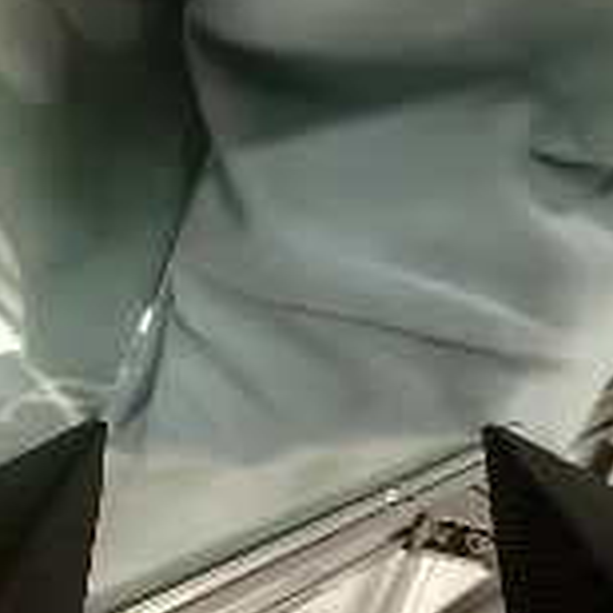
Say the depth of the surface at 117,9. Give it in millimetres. 178
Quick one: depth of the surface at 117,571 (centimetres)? 25.3
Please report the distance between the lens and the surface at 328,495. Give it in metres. 0.321
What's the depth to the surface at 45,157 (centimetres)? 18.2
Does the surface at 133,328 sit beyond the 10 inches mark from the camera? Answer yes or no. No
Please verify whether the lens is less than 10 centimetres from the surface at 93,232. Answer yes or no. No
